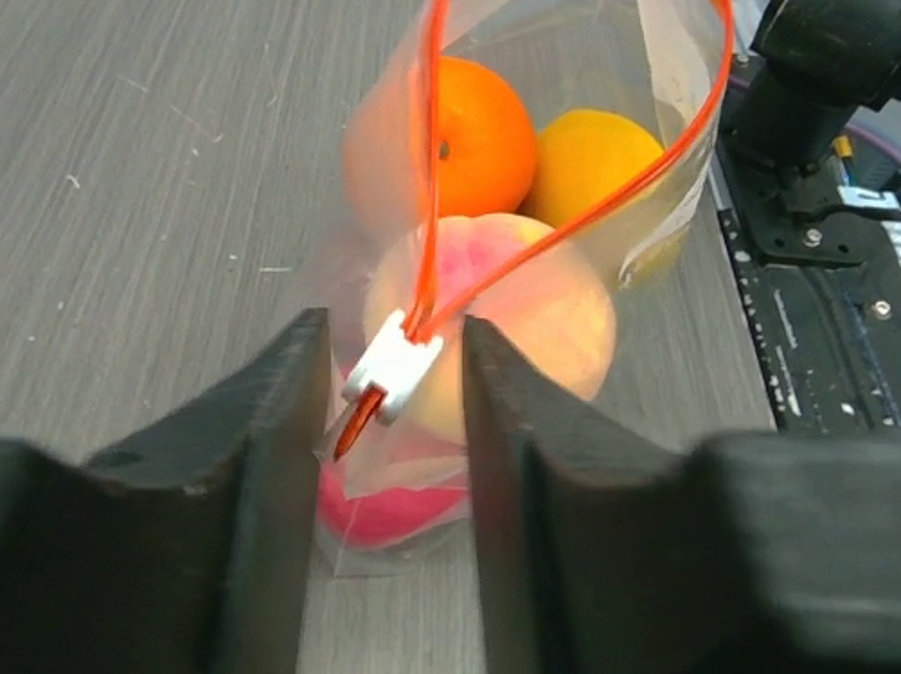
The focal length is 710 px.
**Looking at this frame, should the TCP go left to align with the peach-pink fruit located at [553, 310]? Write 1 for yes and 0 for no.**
0

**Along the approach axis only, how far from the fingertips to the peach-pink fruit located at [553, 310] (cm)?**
Something like 3.7 cm.

